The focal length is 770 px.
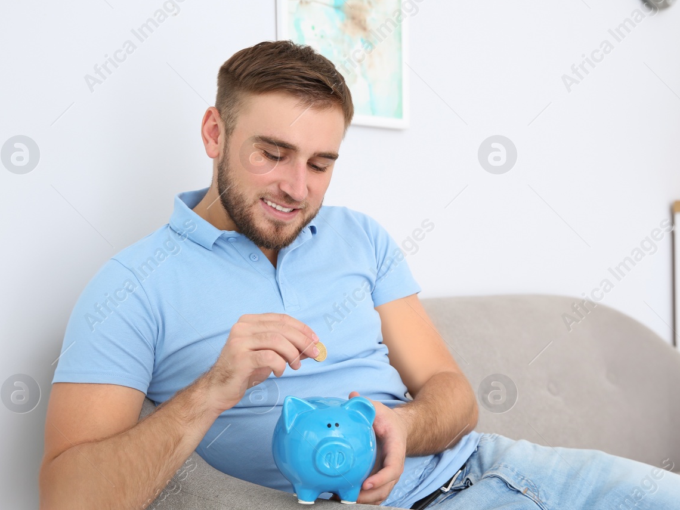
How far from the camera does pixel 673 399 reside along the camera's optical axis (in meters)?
1.92

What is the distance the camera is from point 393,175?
1844 millimetres

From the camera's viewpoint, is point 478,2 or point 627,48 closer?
point 478,2

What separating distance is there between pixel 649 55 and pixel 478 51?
86 centimetres

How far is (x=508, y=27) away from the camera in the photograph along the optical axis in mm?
2115

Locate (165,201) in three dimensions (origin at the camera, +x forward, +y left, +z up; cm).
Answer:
(147, 33, 10)

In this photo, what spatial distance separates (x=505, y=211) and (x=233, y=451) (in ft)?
3.90

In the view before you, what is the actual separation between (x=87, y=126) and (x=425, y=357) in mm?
711

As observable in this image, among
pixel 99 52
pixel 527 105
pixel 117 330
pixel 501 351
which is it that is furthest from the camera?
pixel 527 105

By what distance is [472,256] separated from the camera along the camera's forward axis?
6.61 ft

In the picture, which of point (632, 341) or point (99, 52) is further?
point (632, 341)

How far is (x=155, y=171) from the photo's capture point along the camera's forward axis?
1454 mm

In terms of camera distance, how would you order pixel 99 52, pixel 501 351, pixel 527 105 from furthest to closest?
pixel 527 105
pixel 501 351
pixel 99 52

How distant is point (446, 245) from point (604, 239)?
705 millimetres

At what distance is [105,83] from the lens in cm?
137

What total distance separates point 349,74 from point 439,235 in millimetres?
466

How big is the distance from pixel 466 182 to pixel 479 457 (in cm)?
90

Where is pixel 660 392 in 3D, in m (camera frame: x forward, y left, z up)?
(1.93, -0.82, -0.35)

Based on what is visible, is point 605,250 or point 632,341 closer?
point 632,341

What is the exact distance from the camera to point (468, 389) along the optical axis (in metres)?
1.33

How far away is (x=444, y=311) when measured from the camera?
171 centimetres

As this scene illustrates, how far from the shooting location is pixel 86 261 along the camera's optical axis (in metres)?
1.35

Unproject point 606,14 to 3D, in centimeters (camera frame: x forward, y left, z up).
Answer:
(240, -83, 75)
